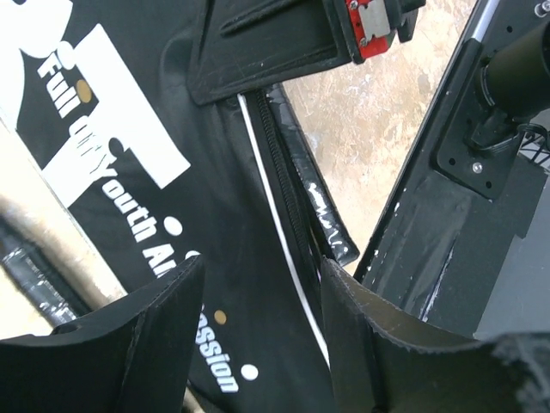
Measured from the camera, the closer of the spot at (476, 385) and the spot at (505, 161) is the spot at (476, 385).
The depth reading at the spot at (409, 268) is 27.5 centimeters.
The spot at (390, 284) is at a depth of 27.1 centimeters.
